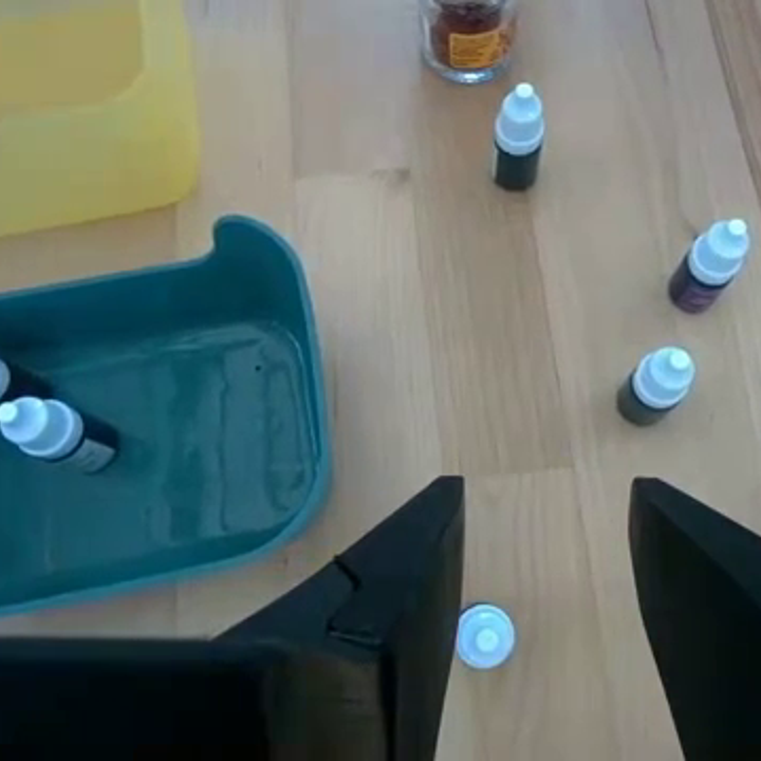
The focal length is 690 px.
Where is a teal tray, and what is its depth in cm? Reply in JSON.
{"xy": [256, 457], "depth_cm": 24.3}
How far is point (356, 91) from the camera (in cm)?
29.1
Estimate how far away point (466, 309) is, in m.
0.264
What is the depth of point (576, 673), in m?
0.227
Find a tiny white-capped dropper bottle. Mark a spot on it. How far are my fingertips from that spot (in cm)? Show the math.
Where the fingertips would meet: pixel (545, 507), depth ≈ 11.0 cm
Tiny white-capped dropper bottle: pixel (485, 633), depth ≈ 19.3 cm
Forward = object depth - fingertip depth = 19.3 - 11.0 = 8.3 cm
Right of the fingertips ≈ -0.9 cm
Down from the fingertips ≈ 5.0 cm
Distance = √(forward² + right² + down²) = √(8.3² + (-0.9)² + 5.0²) = 9.7 cm
